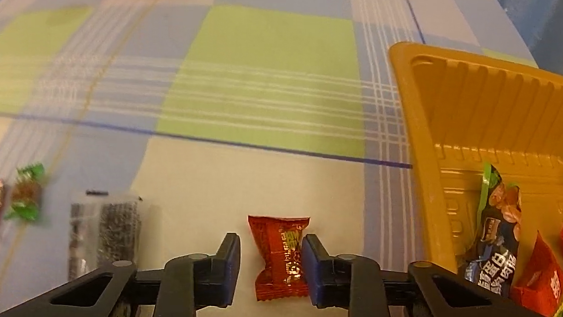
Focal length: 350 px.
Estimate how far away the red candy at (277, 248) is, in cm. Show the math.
Physical size: about 4.3 cm
Edges: (276, 299), (278, 217)
Size in the image = sqrt((278 - 276)^2 + (299 - 217)^2) = 82 px
Distance from the camera = focal length * physical size / size in the image = 350 * 4.3 / 82 = 18.4 cm
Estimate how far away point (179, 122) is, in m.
0.24
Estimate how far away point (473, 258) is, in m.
0.17
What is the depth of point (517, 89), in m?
0.19
